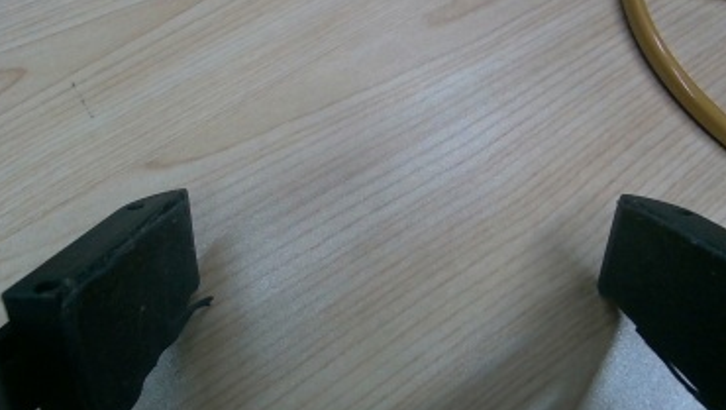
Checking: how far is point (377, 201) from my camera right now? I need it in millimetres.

I'd say 109 mm.

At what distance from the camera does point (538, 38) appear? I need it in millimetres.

Approximately 131 mm.

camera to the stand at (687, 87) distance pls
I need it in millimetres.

119 mm, roughly.

